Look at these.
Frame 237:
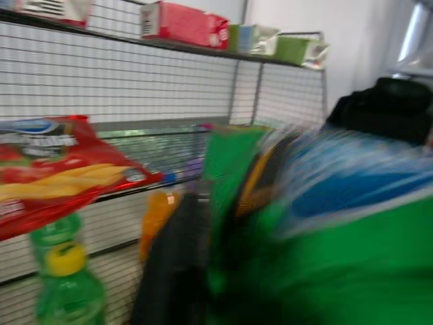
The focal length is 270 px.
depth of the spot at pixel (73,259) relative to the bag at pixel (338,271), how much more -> About 19 centimetres further away.
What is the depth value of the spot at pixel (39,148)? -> Somewhere near 26 centimetres.
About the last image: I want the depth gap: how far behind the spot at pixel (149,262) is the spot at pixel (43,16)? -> The gap is 14 centimetres.
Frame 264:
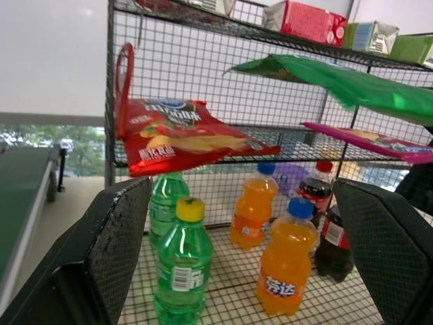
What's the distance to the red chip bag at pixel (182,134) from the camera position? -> The depth is 28 centimetres.
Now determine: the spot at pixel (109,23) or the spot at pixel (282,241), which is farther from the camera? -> It's the spot at pixel (282,241).
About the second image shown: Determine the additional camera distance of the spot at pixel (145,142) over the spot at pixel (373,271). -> Looks like 16 centimetres.
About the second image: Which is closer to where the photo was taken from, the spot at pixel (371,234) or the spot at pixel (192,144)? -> Pretty sure it's the spot at pixel (371,234).
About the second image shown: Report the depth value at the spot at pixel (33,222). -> Close to 37 centimetres.
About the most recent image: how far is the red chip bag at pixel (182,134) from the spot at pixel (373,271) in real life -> Straight line: 22 centimetres.
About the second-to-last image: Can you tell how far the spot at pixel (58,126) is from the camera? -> I'd say 30 centimetres.
